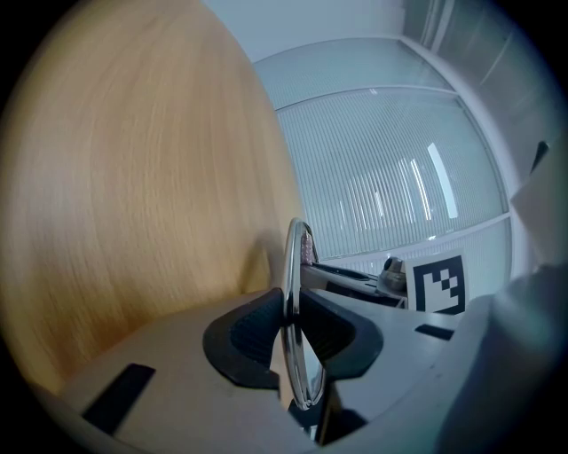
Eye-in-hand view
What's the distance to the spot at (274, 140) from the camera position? 15.5 inches, roughly.
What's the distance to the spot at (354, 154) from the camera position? 25.0 inches, roughly.
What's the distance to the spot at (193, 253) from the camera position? 3.6 inches, roughly.
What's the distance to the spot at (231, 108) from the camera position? 6.5 inches, roughly.
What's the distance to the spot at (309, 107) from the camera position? 27.9 inches, roughly.
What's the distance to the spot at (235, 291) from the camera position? 5.0 inches, roughly.
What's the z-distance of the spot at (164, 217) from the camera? The spot at (164, 217) sits about 2.8 inches away.
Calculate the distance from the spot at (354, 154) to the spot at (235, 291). Roughly 31.8 inches in a straight line.
